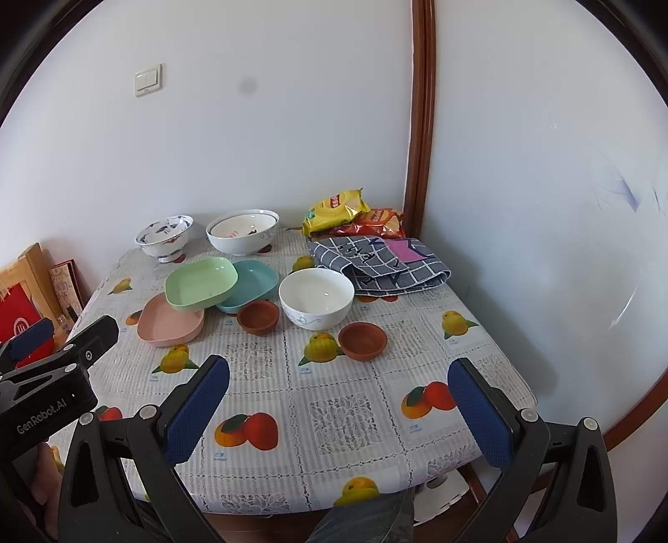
From the camera's viewpoint, the farther of the point at (307, 178) and the point at (155, 376) is the point at (307, 178).
Between the point at (521, 260) and the point at (536, 151), the one that comes first in depth is the point at (536, 151).
Going straight from the point at (536, 151) to the point at (307, 178) covers 613mm.
The point at (424, 207) has a depth from the camera of 794mm.
Measured point to point, the point at (521, 260) and the point at (424, 207) are 410mm apart.
The point at (494, 430) has a depth from the camera of 66mm.
